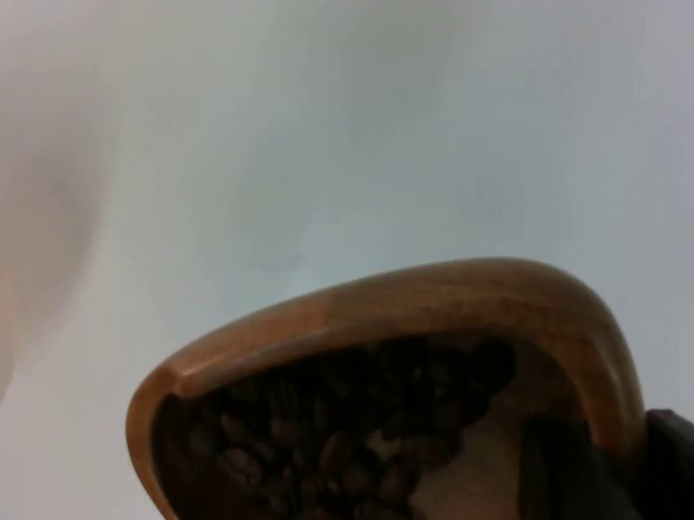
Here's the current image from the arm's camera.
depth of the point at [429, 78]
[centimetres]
37.6 centimetres.
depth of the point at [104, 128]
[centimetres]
37.6 centimetres.
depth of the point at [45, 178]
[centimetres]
37.5 centimetres.
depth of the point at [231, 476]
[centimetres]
12.8 centimetres.
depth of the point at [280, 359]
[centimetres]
11.1 centimetres.
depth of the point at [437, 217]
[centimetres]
37.4 centimetres.
